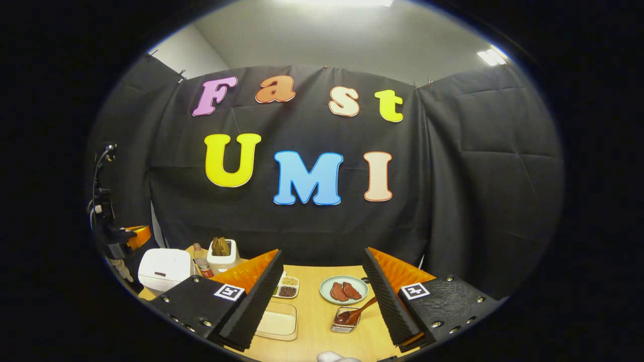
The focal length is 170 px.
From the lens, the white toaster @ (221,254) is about nineteen inches away.
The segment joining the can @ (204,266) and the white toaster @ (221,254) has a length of four inches.
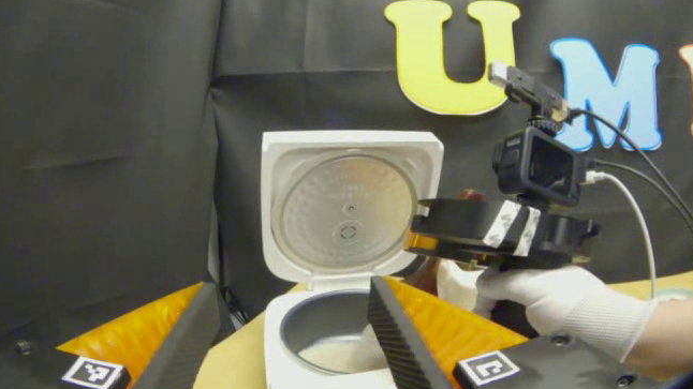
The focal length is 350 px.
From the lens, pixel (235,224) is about forty-two inches away.
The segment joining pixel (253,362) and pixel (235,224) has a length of twenty-eight inches.
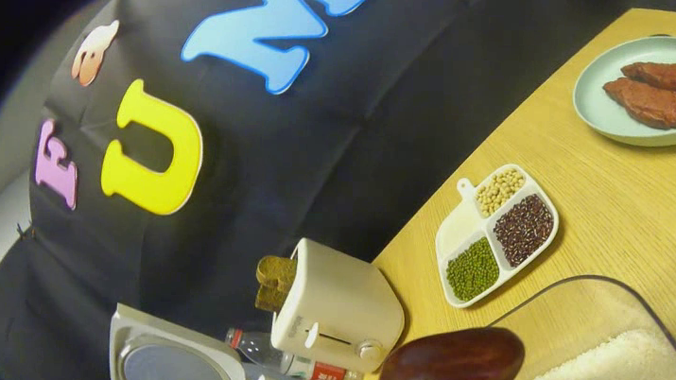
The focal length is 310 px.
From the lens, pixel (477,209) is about thirteen inches away.
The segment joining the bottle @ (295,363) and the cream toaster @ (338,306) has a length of five inches.
